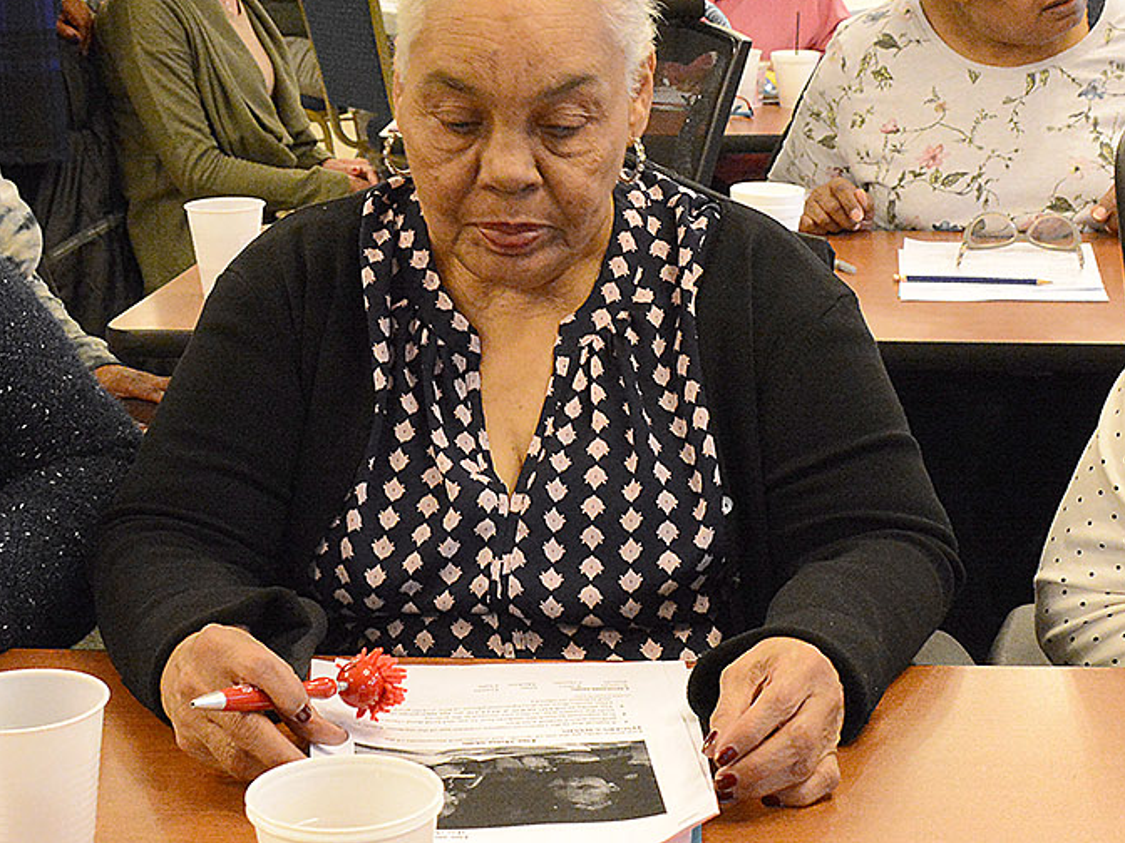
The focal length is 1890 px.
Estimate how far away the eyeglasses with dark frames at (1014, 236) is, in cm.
299.6
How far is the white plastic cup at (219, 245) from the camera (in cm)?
264.5
